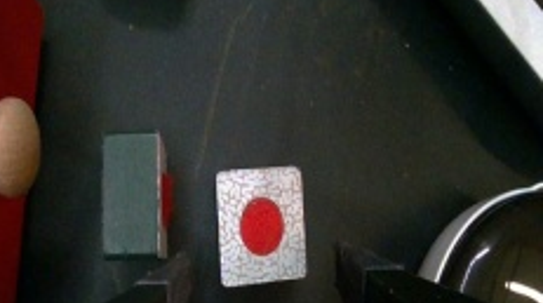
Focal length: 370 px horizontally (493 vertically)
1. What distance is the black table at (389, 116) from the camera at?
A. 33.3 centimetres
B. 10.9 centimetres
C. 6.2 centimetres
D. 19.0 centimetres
D. 19.0 centimetres
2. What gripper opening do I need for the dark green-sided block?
2.2 centimetres.
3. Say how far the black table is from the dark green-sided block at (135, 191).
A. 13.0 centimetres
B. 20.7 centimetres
A. 13.0 centimetres
